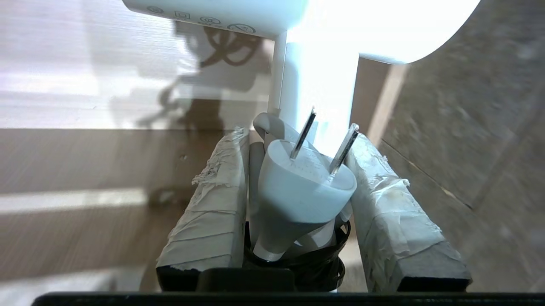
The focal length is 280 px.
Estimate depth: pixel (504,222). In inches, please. 10 inches.
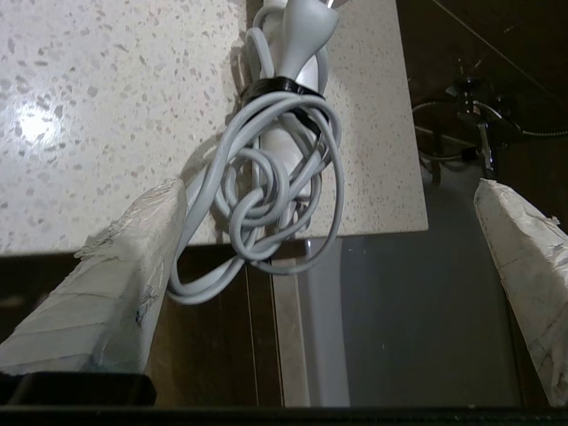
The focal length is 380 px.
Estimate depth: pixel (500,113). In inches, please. 26 inches.
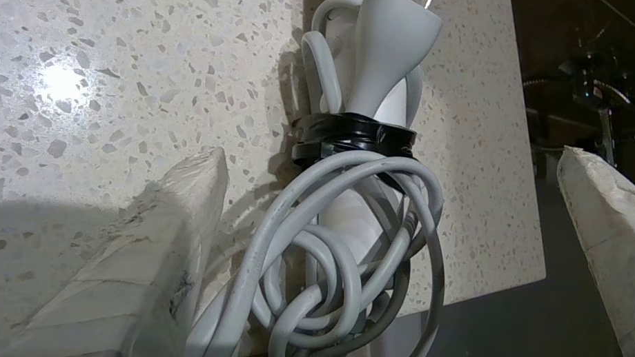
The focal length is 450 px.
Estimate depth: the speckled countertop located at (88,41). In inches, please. 6 inches.
